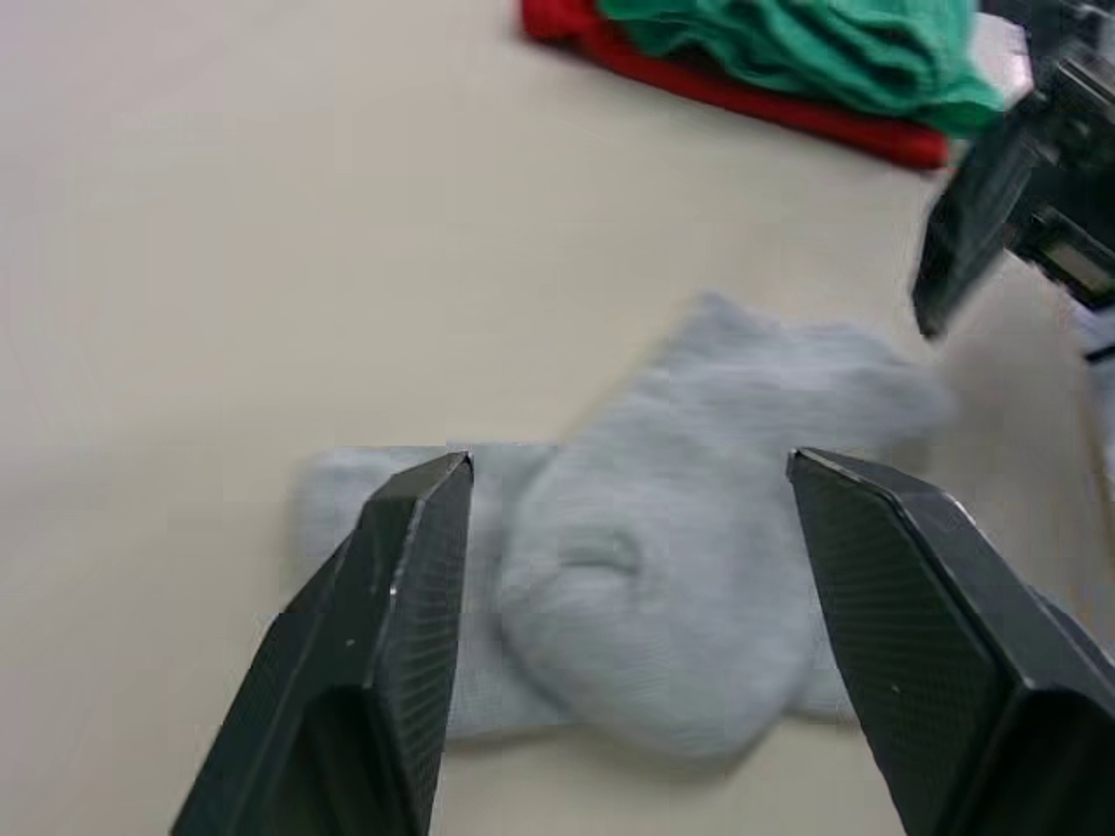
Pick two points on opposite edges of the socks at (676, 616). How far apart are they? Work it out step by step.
Real span ≈ 9.8 cm
Endpoints: (591, 413), (736, 758)
Apparent span = √((736 - 591)² + (758 - 413)²) = 374 px
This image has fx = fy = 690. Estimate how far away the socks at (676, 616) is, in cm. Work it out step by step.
Depth = focal length · real span / apparent span = 690 · 9.8 / 374 = 18.1 cm
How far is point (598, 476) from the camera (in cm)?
19.0
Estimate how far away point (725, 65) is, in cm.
35.0
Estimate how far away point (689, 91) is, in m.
0.358
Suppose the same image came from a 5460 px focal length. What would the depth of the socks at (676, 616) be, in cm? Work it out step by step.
Depth = focal length · real span / apparent span = 5460 · 9.8 / 374 = 143.1 cm
